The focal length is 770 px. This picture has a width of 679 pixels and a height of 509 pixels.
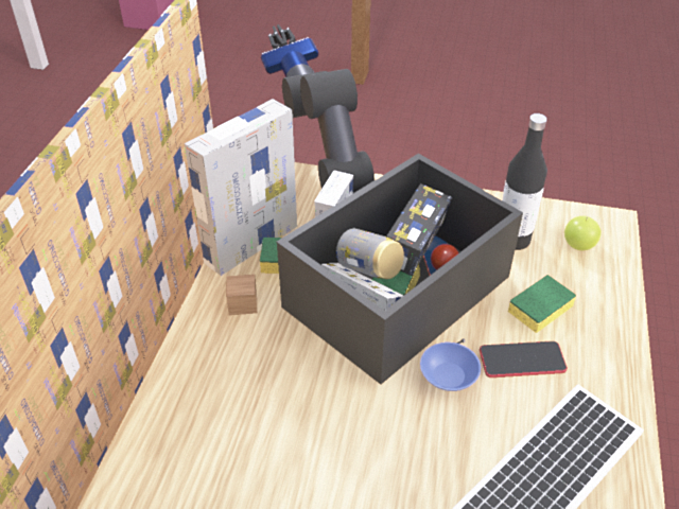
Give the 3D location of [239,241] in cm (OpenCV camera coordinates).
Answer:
(-19.6, -2.6, 151.9)

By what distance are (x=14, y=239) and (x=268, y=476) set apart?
516 mm

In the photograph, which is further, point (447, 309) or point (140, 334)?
point (140, 334)

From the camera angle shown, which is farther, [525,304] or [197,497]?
[525,304]

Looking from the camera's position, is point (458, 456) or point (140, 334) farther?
point (140, 334)

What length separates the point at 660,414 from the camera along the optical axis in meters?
2.204

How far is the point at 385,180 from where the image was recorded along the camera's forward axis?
1485mm

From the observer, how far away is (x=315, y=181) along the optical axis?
5.756 feet

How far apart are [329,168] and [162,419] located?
0.585 meters

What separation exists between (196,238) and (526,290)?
2.584ft

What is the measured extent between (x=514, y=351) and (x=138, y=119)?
0.804m

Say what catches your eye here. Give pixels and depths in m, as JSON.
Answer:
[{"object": "block", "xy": [241, 294], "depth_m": 1.422}, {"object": "ball", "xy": [442, 256], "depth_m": 1.480}, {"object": "bowl", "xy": [450, 366], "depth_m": 1.360}, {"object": "bottle", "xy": [527, 179], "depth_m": 1.461}]

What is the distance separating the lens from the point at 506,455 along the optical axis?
121.7 cm

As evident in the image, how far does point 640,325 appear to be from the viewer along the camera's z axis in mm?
1436

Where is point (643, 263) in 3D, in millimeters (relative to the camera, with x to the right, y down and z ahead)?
(1079, 32, 2669)

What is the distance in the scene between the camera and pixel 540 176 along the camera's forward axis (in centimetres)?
146.3

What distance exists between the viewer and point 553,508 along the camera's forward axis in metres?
1.145

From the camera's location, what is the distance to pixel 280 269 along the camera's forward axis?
139.6cm
